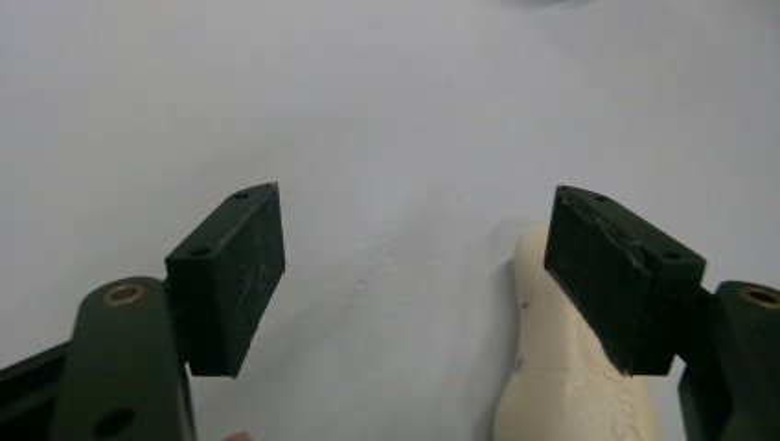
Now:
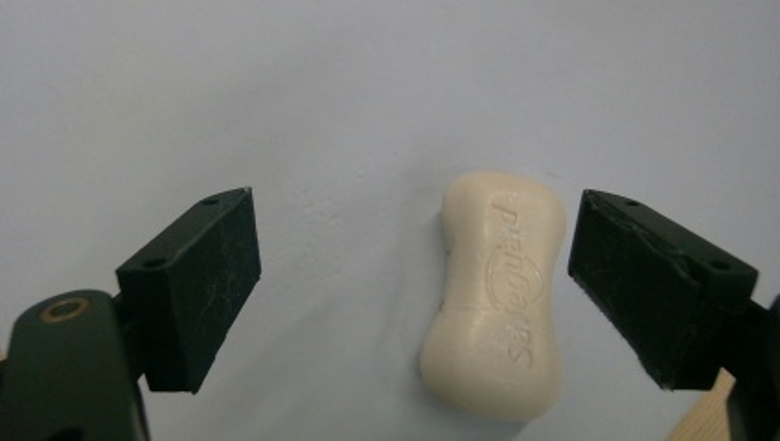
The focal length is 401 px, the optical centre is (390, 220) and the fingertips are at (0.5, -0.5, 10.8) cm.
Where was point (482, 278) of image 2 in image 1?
[574, 335]
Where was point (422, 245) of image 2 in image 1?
[487, 297]
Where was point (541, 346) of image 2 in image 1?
[647, 426]
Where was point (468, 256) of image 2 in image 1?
[554, 308]
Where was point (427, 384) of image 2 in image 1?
out of view
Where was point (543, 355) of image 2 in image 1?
[649, 437]
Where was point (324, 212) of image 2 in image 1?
[381, 248]
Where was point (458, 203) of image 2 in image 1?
[536, 252]
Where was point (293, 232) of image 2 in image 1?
[346, 265]
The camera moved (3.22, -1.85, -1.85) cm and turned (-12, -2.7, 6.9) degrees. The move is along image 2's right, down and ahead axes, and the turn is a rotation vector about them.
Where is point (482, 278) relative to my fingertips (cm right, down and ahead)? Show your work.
In image 1: (574, 335)
Lens distortion: small
With the camera's turn undone = (574, 335) rotated by (12, 2.7, -6.9) degrees = (599, 226)
Shift in x = 599 − 482 = 117 px
Pixels from centre = 599 − 390 = 209 px
Depth = (focal length × move right − pixels from centre × move ahead) ÷ shift = (401 × 3.22 − 209 × (-1.85)) ÷ 117 = (1291.22 − (-386.65)) ÷ 117 = 1677.87 ÷ 117 = 14.3 cm
Right of the camera = (x − centre x) × depth ÷ focal length = (482 − 390) × 14.3 ÷ 401 = 3.3 cm
Down from the camera = (y − centre y) × depth ÷ focal length = (278 − 220) × 14.3 ÷ 401 = 2.1 cm
From the fingertips = (right, down, depth) − fingertips = (3.3, 2.1, 14.3) − (0.5, -0.5, 10.8) = (2.8, 2.6, 3.5) cm
Would closing now pinch that exact spot? no
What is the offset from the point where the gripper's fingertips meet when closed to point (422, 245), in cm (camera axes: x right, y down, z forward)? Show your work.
In image 1: (487, 297)
Lens distortion: small
With the camera's turn undone = (487, 297) rotated by (12, 2.7, -6.9) degrees = (509, 199)
Shift in x = 509 − 422 = 87 px
Pixels from centre = 509 − 390 = 119 px
Depth = (focal length × move right − pixels from centre × move ahead) ÷ shift = (401 × 3.22 − 119 × (-1.85)) ÷ 87 = (1291.22 − (-220.15)) ÷ 87 = 1511.37 ÷ 87 = 17.4 cm
Right of the camera = (x − centre x) × depth ÷ focal length = (422 − 390) × 17.4 ÷ 401 = 1.4 cm
Down from the camera = (y − centre y) × depth ÷ focal length = (245 − 220) × 17.4 ÷ 401 = 1.1 cm
From the fingertips = (right, down, depth) − fingertips = (1.4, 1.1, 17.4) − (0.5, -0.5, 10.8) = (0.9, 1.6, 6.6) cm
Would closing now pinch that exact spot? no
